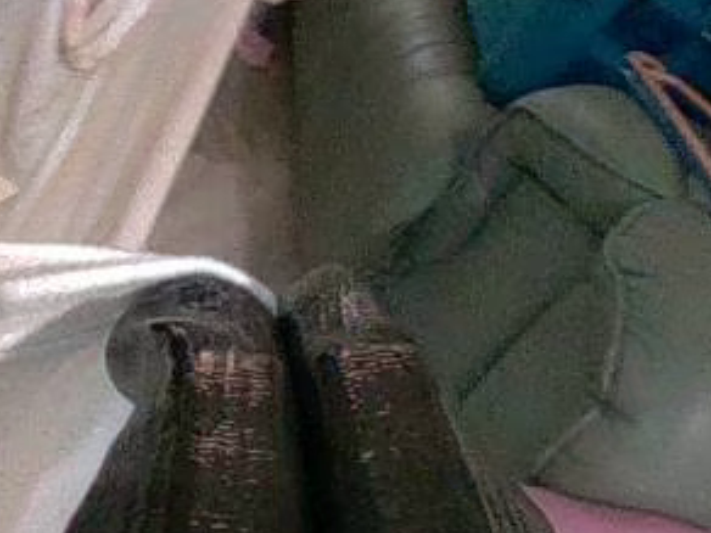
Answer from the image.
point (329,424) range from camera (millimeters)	71
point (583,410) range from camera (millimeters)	709
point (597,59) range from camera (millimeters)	1002
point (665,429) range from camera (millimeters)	685
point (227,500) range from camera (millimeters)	61
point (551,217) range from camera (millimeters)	891
